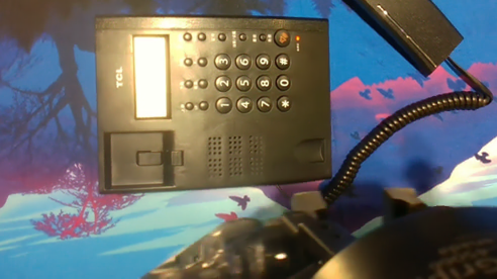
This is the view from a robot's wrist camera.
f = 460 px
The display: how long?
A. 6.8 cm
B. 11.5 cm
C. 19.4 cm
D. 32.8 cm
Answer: A.
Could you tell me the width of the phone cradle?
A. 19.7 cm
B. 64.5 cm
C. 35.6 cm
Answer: A.
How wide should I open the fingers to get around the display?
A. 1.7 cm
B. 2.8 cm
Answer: B.
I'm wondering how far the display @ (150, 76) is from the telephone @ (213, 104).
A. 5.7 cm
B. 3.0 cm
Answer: A.
